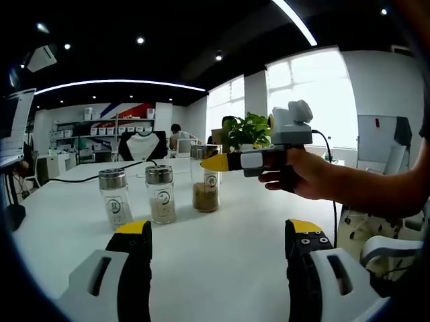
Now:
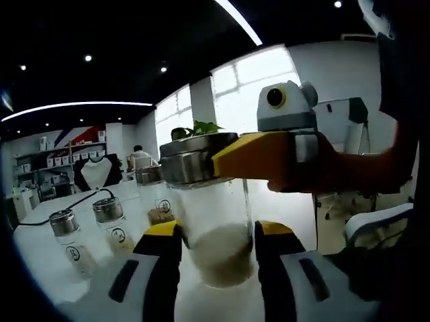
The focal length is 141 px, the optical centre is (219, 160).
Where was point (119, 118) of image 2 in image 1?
[170, 99]
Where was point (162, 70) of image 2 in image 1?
[217, 58]
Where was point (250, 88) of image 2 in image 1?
[304, 88]
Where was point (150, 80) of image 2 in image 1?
[205, 66]
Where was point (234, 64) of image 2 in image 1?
[289, 61]
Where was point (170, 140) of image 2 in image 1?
[220, 126]
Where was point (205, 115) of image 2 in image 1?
[257, 107]
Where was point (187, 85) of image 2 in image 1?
[242, 76]
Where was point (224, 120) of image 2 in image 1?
hidden
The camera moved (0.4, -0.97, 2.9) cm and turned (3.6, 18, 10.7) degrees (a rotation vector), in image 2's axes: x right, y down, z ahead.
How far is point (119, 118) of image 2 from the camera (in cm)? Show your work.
Match in image 1: (170, 99)
Lens distortion: too large to triangulate
Estimated depth ~ 410.7 cm
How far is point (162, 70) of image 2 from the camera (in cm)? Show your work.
Match in image 1: (217, 58)
Lens distortion: too large to triangulate
Estimated depth ~ 214.5 cm
